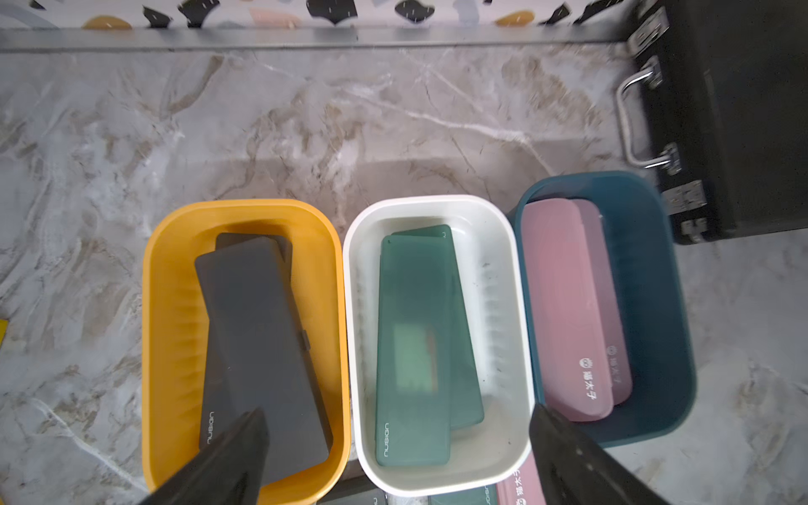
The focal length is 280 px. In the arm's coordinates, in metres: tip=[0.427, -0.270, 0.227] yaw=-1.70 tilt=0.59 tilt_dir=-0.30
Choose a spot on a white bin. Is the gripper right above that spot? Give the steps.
White bin: pixel (352, 306)
Spot straight below the gripper: (379, 343)
Offset right in the picture ≈ -0.024 m
Offset up in the picture ≈ 0.031 m
Picture right, in the arm's axes = (cos(yaw), sin(yaw)) = (cos(-1.70), sin(-1.70)) = (-0.129, -0.992)
Picture up, in the arm's axes = (-sin(yaw), cos(yaw)) = (0.992, -0.129)
Move = offset right · picture right + offset up · picture up = -0.024 · (-0.129, -0.992) + 0.031 · (0.992, -0.129) = (0.034, 0.020) m
Goal = tip + move = (0.427, -0.270) + (0.034, 0.020) = (0.461, -0.250) m
Distance to move = √(0.034² + 0.020²) = 0.039 m
Lined up (within 0.02 m)? 0.039 ≥ 0.02, so no
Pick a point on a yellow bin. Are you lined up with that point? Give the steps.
Yellow bin: pixel (152, 333)
Spot straight below the gripper: (379, 343)
Offset right in the picture ≈ -0.191 m
Offset up in the picture ≈ 0.011 m
Picture right, in the arm's axes = (cos(yaw), sin(yaw)) = (cos(-1.70), sin(-1.70)) = (-0.129, -0.992)
Picture up, in the arm's axes = (-sin(yaw), cos(yaw)) = (0.992, -0.129)
Move = offset right · picture right + offset up · picture up = -0.191 · (-0.129, -0.992) + 0.011 · (0.992, -0.129) = (0.036, 0.188) m
Goal = tip + move = (0.427, -0.270) + (0.036, 0.188) = (0.463, -0.082) m
Distance to move = √(0.036² + 0.188²) = 0.191 m
Lined up (within 0.02 m)? 0.191 ≥ 0.02, so no
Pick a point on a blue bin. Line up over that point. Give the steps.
Blue bin: pixel (682, 327)
Spot straight below the gripper: (379, 343)
Offset right in the picture ≈ 0.286 m
Offset up in the picture ≈ 0.013 m
Picture right, in the arm's axes = (cos(yaw), sin(yaw)) = (cos(-1.70), sin(-1.70)) = (-0.129, -0.992)
Picture up, in the arm's axes = (-sin(yaw), cos(yaw)) = (0.992, -0.129)
Move = offset right · picture right + offset up · picture up = 0.286 · (-0.129, -0.992) + 0.013 · (0.992, -0.129) = (-0.024, -0.285) m
Goal = tip + move = (0.427, -0.270) + (-0.024, -0.285) = (0.403, -0.555) m
Distance to move = √((-0.024)² + (-0.285)²) = 0.286 m
Lined up already (within 0.02 m)? 0.286 ≥ 0.02, so no
